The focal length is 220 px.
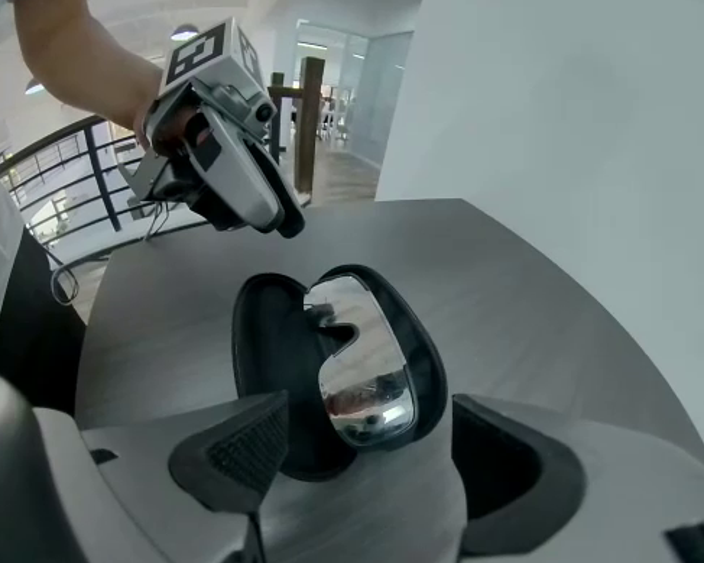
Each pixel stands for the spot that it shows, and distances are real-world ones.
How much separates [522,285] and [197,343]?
0.453m

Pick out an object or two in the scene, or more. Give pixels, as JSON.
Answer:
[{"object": "glasses", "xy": [365, 371]}]

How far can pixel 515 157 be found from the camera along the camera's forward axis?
1.343 ft

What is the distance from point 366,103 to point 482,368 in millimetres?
4663

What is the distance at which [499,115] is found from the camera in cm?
40.1

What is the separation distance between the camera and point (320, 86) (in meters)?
1.356

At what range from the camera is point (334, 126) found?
4000mm

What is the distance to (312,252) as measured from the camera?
285 mm

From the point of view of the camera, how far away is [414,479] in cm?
12.3

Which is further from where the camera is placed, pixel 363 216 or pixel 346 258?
pixel 363 216

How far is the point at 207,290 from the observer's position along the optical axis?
218mm

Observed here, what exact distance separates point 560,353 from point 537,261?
247 mm

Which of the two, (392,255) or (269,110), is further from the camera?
(392,255)

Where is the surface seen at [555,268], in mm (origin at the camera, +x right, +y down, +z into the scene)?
(457, -32, 379)

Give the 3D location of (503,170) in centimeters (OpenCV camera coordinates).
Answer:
(37.8, -28.4, 44.6)

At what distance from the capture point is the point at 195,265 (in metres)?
0.237

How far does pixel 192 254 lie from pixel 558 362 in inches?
19.52

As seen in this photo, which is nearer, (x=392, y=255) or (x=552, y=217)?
(x=392, y=255)
